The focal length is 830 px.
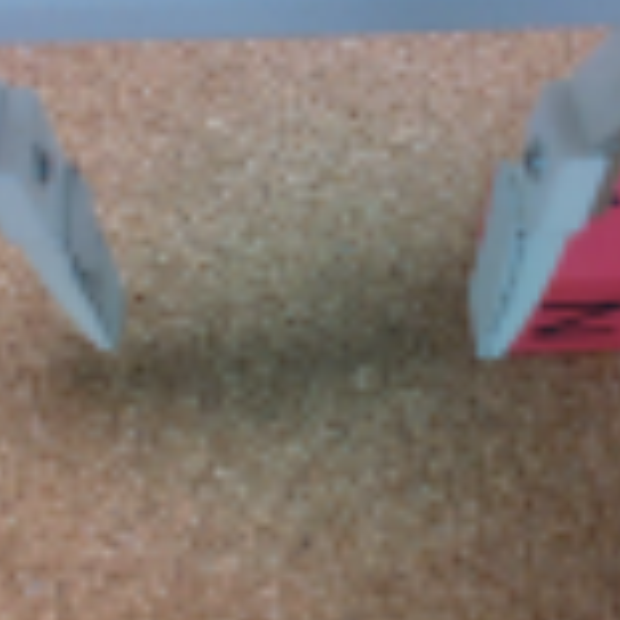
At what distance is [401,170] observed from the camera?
24.5cm

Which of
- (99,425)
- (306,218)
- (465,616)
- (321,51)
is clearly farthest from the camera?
(321,51)

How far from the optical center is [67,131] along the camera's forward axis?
26.0 cm

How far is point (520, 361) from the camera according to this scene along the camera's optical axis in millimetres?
209

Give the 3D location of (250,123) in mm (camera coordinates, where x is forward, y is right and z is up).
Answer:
(259, -18, 58)

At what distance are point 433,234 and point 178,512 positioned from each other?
101 millimetres

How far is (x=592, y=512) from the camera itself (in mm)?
188

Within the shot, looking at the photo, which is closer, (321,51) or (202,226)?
(202,226)

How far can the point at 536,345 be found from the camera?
204 millimetres

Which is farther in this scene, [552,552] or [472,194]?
[472,194]

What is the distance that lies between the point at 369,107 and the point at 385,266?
6.1 centimetres

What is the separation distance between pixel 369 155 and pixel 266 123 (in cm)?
3.4

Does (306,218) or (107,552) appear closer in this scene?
(107,552)

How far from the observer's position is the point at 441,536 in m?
0.186

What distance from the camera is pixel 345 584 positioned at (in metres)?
0.182

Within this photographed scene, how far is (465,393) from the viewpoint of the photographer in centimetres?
20.5

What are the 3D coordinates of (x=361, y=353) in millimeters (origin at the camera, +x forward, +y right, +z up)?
(213, 13, -11)

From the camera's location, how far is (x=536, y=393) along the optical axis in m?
0.204

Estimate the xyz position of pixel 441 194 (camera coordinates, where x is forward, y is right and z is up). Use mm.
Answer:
(240, 38, 33)

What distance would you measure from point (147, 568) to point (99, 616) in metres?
0.013

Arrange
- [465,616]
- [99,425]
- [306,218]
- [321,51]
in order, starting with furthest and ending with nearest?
[321,51]
[306,218]
[99,425]
[465,616]

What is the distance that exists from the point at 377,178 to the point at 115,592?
5.20 inches

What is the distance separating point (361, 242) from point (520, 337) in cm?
5.4
